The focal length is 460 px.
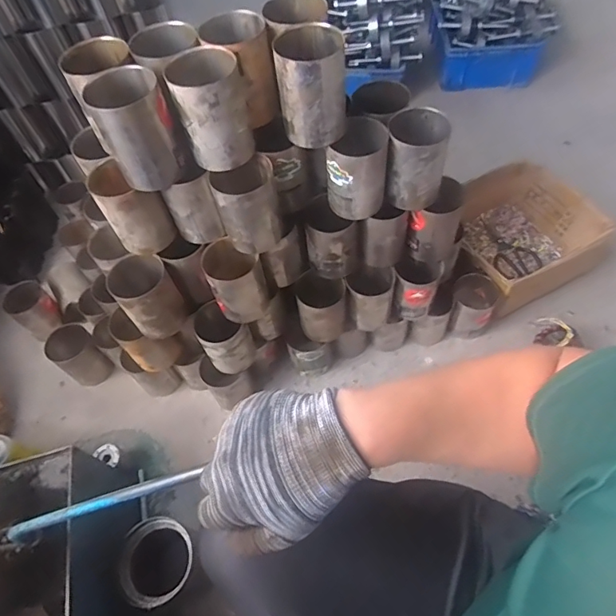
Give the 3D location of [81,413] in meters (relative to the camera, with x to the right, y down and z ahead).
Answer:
(-0.496, 0.231, 1.024)

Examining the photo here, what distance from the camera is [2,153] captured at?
1.221m

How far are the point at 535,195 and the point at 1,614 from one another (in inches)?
50.65

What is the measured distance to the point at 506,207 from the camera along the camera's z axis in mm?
1209

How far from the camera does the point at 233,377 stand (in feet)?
3.040

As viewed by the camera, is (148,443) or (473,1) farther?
(473,1)

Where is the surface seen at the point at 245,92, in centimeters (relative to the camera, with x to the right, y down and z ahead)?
(-8.8, -30.2, 64.0)

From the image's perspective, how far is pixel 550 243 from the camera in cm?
113.8

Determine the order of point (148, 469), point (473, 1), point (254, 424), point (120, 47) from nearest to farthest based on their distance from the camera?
point (254, 424) → point (120, 47) → point (148, 469) → point (473, 1)

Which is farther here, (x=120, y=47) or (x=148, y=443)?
(x=148, y=443)

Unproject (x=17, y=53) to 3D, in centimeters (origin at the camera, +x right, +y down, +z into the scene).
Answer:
(-66.4, -58.2, 104.3)

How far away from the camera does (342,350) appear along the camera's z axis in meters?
1.015

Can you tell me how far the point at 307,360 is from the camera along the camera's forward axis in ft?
3.060

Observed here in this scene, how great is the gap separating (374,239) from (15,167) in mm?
1053

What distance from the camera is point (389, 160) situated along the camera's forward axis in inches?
27.53

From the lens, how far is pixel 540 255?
1.129 meters

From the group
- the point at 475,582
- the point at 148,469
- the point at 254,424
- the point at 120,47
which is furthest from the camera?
the point at 148,469

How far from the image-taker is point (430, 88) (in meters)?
1.577

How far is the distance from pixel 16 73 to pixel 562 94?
1553 millimetres

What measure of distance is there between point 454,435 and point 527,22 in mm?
1487

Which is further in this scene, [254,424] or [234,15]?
[234,15]

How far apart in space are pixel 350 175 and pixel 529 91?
1.165 metres

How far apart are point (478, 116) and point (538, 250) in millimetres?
704
